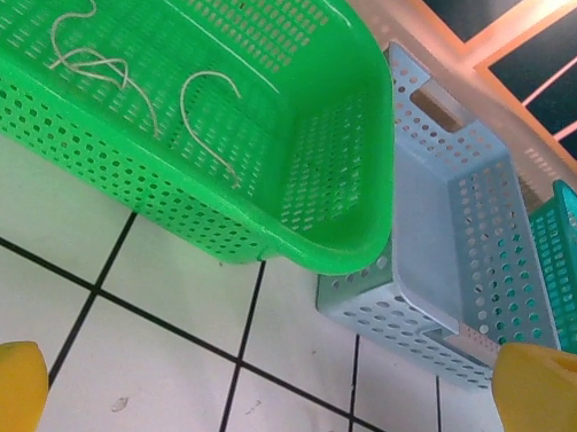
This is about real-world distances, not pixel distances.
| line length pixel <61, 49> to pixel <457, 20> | 0.408 m |
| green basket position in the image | <333, 151> |
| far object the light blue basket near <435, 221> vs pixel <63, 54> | the light blue basket near <435, 221> |
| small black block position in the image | not in view |
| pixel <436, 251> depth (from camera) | 0.494 m |
